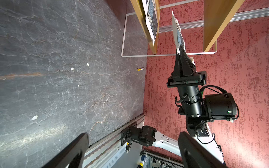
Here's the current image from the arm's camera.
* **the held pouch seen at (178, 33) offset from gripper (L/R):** Right 12.4 centimeters.
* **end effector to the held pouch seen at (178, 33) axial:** 22.9 centimeters.
